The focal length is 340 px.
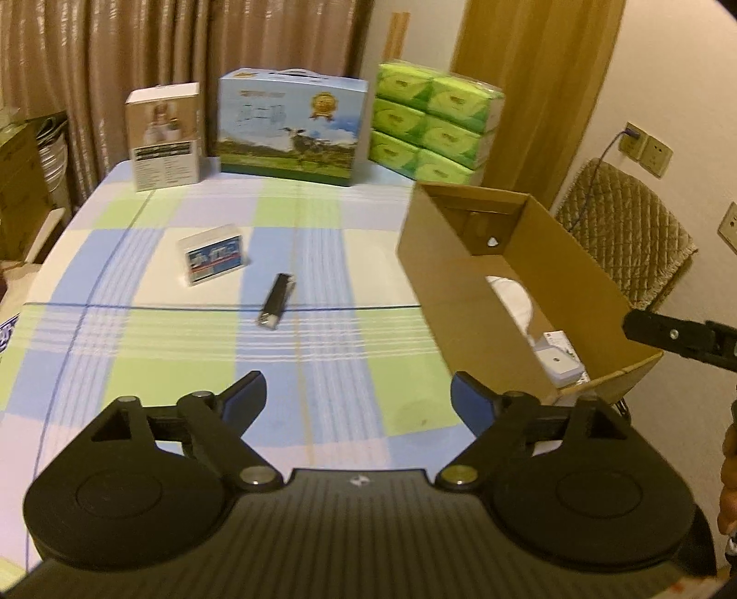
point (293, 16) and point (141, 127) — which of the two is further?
point (293, 16)

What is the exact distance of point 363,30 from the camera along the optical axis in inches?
45.86

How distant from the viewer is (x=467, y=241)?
1.770ft

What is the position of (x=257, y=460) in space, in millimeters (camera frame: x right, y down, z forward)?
(-22, 35, 64)

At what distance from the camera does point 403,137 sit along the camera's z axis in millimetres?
700

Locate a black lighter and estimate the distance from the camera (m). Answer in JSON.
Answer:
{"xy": [277, 307], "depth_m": 0.406}

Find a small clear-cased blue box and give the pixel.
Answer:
(214, 258)

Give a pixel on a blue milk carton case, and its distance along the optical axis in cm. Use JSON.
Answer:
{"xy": [293, 127], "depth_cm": 58.2}

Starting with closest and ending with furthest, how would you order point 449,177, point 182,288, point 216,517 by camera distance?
point 216,517 → point 182,288 → point 449,177

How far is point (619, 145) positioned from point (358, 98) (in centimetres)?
75.1

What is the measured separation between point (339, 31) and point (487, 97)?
3.315 feet

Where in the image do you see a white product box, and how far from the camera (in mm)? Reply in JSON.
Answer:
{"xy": [166, 136], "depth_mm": 502}

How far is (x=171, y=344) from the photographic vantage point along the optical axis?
1.138ft

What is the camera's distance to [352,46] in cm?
120.1

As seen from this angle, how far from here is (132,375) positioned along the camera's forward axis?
0.307m

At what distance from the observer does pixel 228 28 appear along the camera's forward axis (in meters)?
1.018

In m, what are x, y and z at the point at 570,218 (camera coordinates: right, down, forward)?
(0.609, -0.218, 0.846)

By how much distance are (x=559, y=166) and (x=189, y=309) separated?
1055 mm

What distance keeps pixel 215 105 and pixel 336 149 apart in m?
0.997

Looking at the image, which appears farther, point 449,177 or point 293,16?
point 293,16

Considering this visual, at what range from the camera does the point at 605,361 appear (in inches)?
14.58

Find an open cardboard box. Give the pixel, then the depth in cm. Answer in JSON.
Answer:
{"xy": [465, 295], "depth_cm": 34.5}
